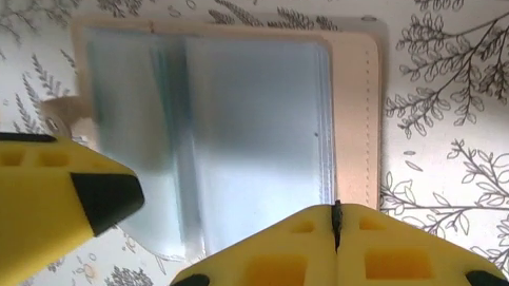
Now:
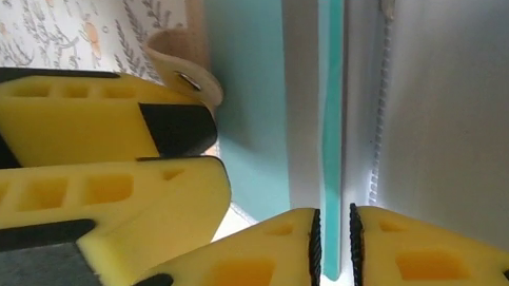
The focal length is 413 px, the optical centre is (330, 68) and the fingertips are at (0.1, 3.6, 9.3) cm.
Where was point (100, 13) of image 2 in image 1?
[1, 90]
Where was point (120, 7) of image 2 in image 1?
[20, 83]
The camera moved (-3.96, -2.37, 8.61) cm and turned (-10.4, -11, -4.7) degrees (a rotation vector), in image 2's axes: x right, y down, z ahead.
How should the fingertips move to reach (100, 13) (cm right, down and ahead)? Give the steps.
In image 1: (1, 90)
Lens distortion: too large to triangulate
Estimated depth ≈ 19.6 cm
Right of the camera ≈ -11.1 cm
Down from the camera ≈ -2.6 cm
Offset = (right, down, depth) - fingertips = (-11.1, -2.6, 19.6) - (0.1, 3.6, 9.3) = (-11.2, -6.2, 10.3) cm
Would closing now pinch that exact spot? no
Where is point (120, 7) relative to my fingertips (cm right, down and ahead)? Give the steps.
In image 1: (20, 83)
Lens distortion: small
Corrected for the turn = (20, 83) rotated by (10.4, 11, 4.7) degrees = (129, -10)
Parallax in y = -10 - 7 = -17 px
Pixels from centre = -10 - 68 = -78 px
Depth = (focal length · move down - pixels from centre · move ahead) / parallax = (413 · (-2.37) - (-78) · 8.61) / (-17) = (-978.81 - (-671.58)) / (-17) = -307.23 / (-17) = 18.1 cm
Right of the camera = (x - centre x) · depth / focal length = (120 - 330) · 18.1 / 413 = -9.2 cm
Down from the camera = (y - centre y) · depth / focal length = (7 - 68) · 18.1 / 413 = -2.7 cm
Offset = (right, down, depth) - fingertips = (-9.2, -2.7, 18.1) - (0.1, 3.6, 9.3) = (-9.3, -6.3, 8.8) cm
Would closing now pinch that exact spot? no
